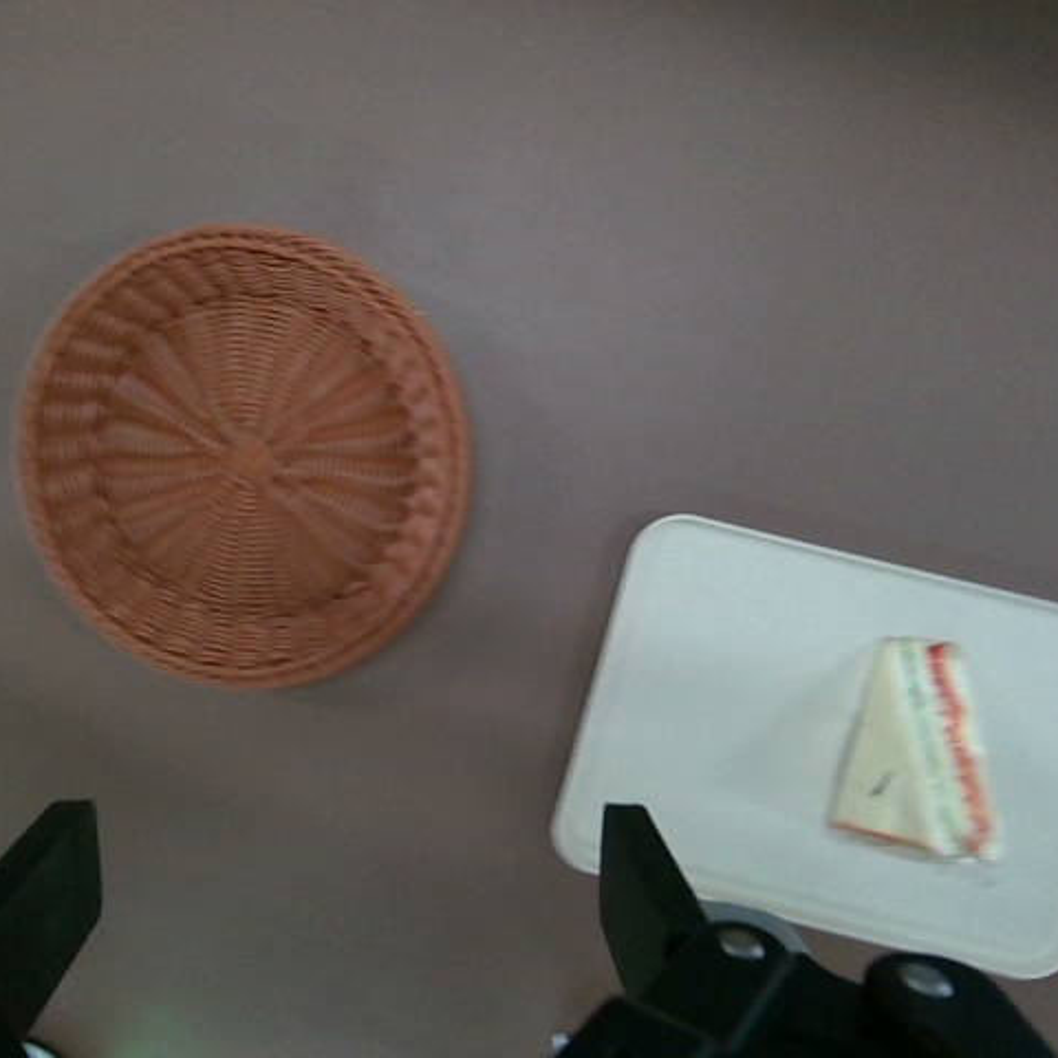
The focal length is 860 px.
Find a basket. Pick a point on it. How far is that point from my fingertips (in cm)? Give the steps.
Where the fingertips would meet: at (357, 814), depth ≈ 16.3 cm
Basket: at (245, 430), depth ≈ 57.7 cm
Forward = object depth − fingertip depth = 57.7 − 16.3 = 41.4 cm
Right of the fingertips ≈ -10.6 cm
Down from the fingertips ≈ -12.6 cm
Straight-line distance = √(forward² + right² + down²) = √(41.4² + (-10.6)² + (-12.6)²) = 44.6 cm
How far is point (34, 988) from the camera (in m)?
0.123
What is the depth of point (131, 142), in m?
0.570
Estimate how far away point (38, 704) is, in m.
0.632
